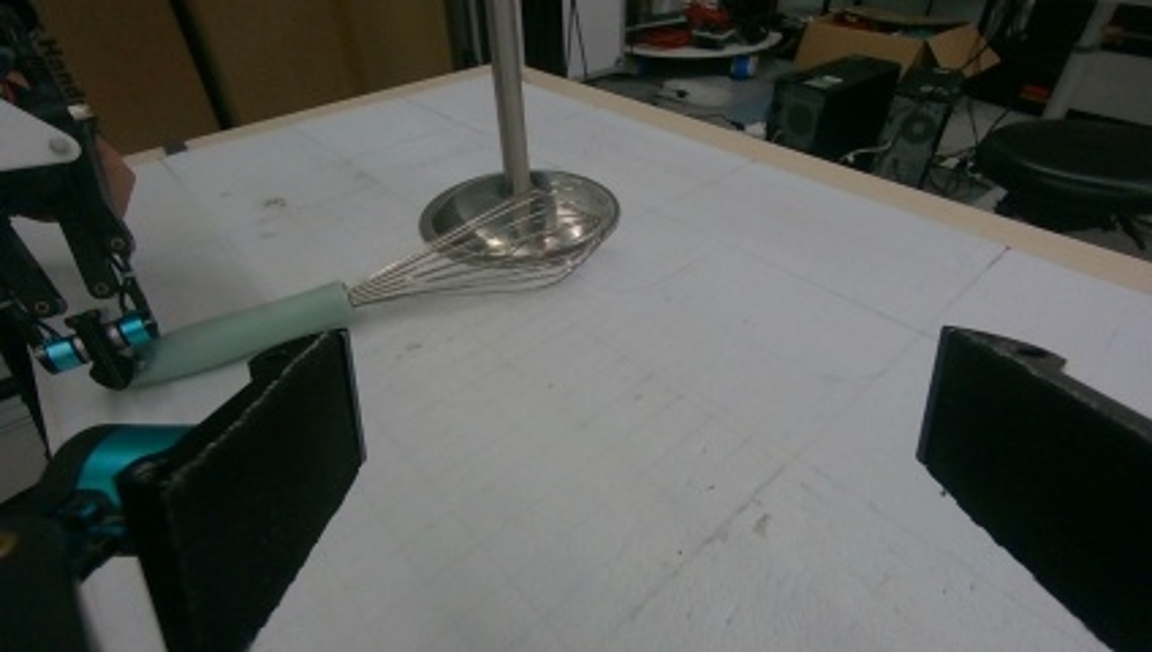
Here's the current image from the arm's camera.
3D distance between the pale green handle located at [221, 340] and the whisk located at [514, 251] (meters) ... 0.18
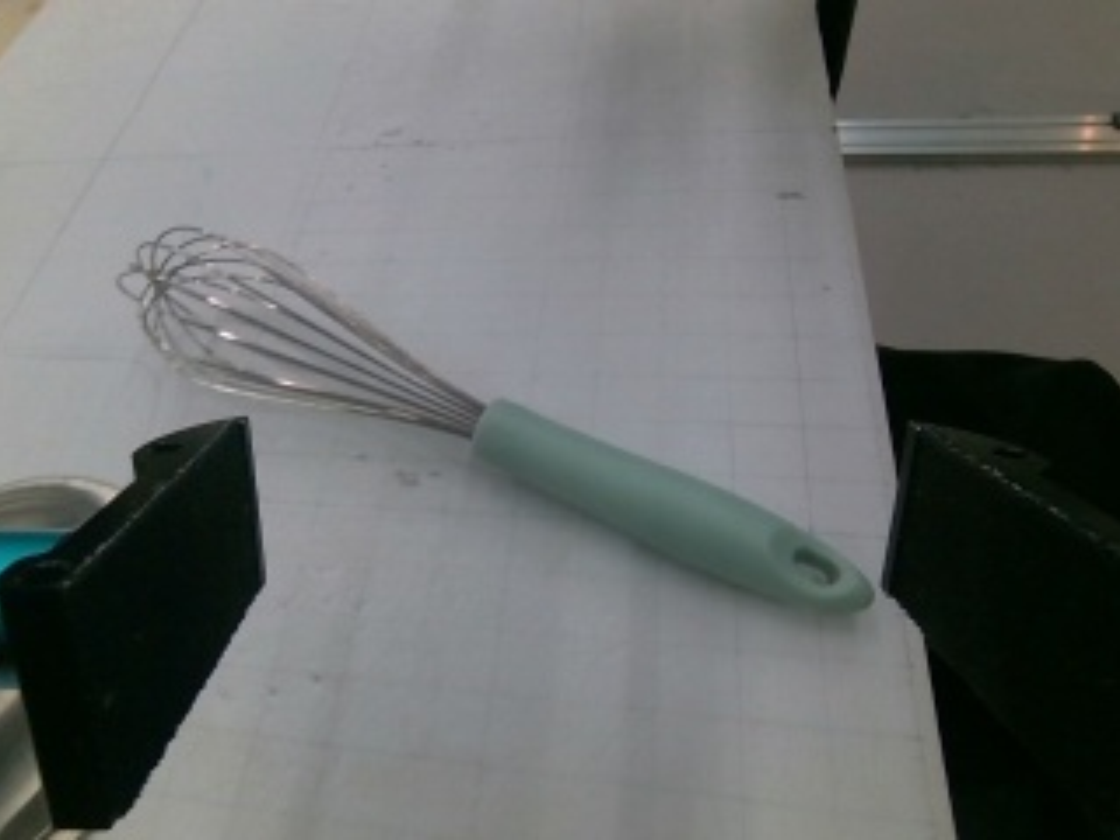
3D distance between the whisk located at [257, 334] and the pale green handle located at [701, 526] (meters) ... 0.20
